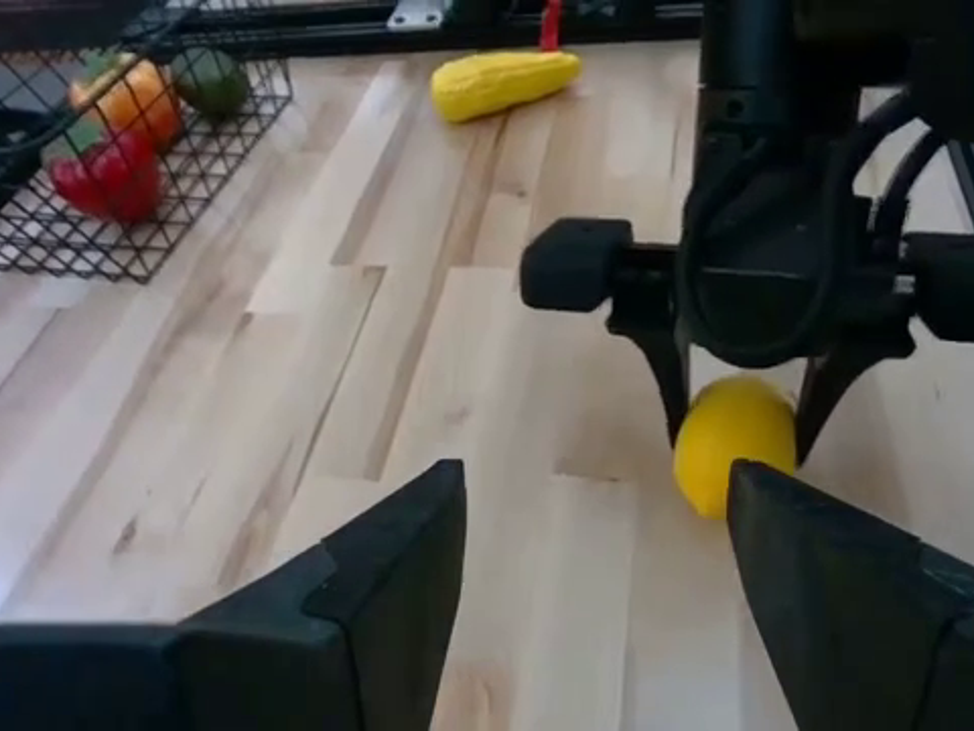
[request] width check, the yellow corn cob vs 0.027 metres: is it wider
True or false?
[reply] true
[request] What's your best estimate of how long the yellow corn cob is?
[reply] about 0.118 metres
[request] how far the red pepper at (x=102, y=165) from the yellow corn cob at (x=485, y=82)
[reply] about 0.282 metres
